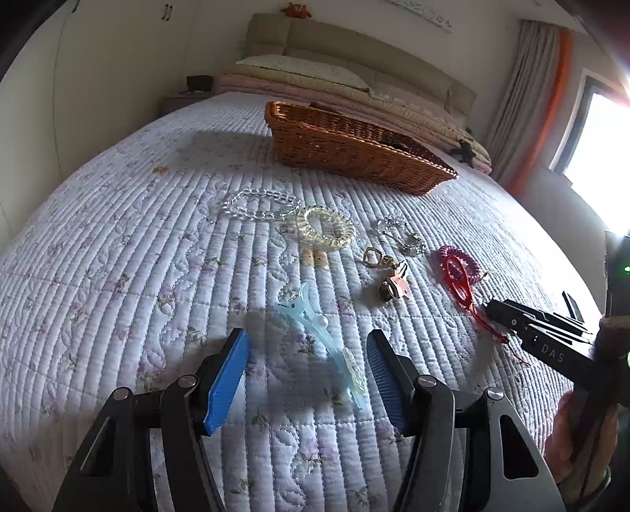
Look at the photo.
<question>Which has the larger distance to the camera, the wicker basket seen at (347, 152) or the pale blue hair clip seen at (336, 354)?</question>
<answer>Between the wicker basket seen at (347, 152) and the pale blue hair clip seen at (336, 354), the more distant from the lens is the wicker basket.</answer>
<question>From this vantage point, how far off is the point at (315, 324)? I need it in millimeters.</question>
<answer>From where the picture was taken, the point at (315, 324) is about 138 millimetres away.</answer>
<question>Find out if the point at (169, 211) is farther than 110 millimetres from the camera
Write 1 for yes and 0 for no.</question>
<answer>1</answer>
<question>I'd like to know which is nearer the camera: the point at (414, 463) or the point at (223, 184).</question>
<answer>From the camera's viewpoint, the closer of the point at (414, 463) and the point at (223, 184) is the point at (414, 463).</answer>
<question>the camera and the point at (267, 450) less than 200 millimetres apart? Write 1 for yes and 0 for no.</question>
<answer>1</answer>
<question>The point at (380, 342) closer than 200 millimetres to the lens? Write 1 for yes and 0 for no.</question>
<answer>1</answer>
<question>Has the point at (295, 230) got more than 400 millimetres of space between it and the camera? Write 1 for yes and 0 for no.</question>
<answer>0</answer>
